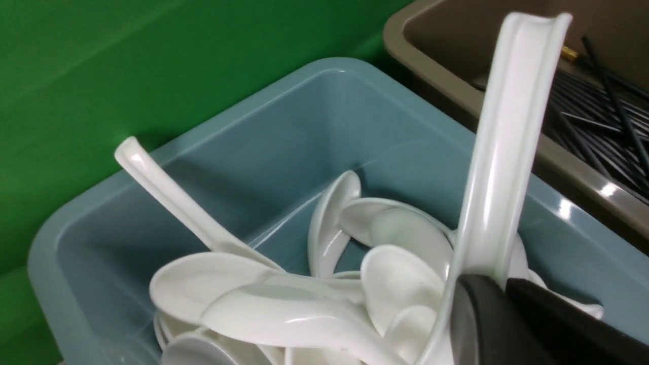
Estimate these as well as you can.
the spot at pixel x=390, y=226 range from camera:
25.9 centimetres
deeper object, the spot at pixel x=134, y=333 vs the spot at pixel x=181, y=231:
The spot at pixel x=181, y=231
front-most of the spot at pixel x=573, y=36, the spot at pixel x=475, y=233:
The spot at pixel x=475, y=233
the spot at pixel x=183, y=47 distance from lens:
23.0 centimetres
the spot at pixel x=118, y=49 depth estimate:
20.8 centimetres
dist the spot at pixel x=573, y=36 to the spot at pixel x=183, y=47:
34.5 centimetres
